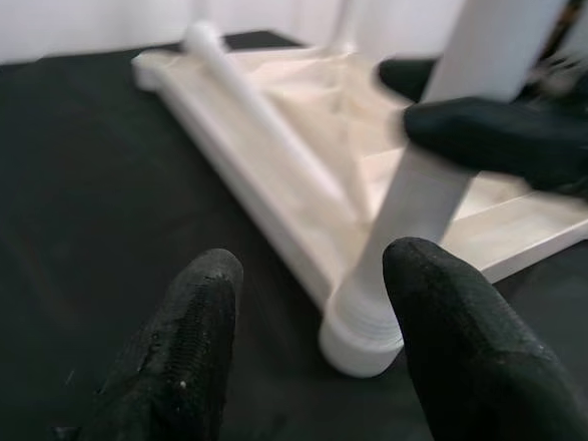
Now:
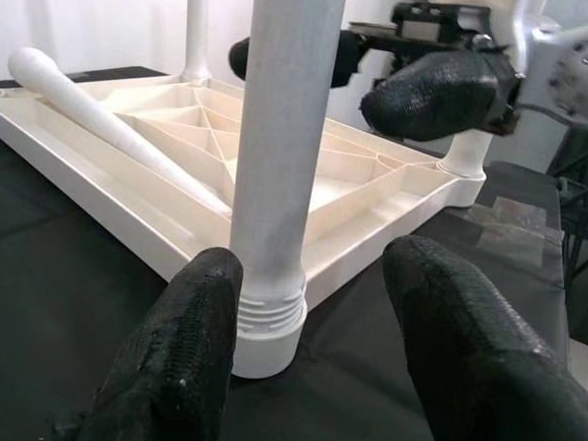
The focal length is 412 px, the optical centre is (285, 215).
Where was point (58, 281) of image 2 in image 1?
hidden
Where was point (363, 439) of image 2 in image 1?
out of view
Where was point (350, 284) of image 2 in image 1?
hidden
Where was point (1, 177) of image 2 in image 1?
[172, 150]
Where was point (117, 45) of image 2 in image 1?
[261, 4]
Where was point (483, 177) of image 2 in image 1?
out of view
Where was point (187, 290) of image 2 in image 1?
on the gripper
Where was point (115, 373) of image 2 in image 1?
on the gripper
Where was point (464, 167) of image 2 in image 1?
out of view
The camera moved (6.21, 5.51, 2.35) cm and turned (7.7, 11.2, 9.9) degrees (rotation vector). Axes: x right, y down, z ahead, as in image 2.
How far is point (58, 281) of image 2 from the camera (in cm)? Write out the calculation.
Match in image 1: hidden, so can't triangulate
Depth ≈ 29.3 cm
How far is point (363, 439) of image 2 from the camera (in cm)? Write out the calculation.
Match in image 1: out of view, so can't triangulate
Depth ≈ 22.1 cm
